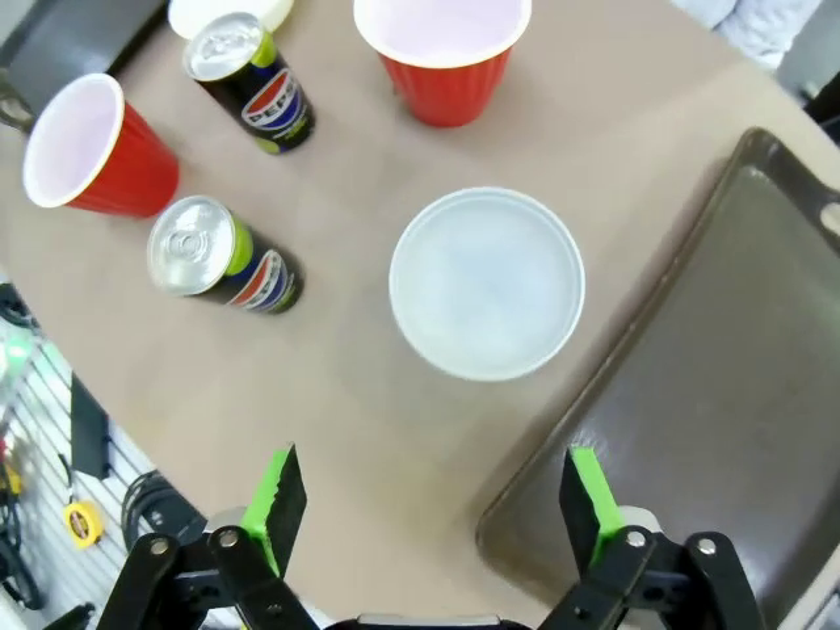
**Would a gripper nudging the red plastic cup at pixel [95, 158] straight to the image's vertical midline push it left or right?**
right

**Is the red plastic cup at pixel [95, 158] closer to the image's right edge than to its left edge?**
no

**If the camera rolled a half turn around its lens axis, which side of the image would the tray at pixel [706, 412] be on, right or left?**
left

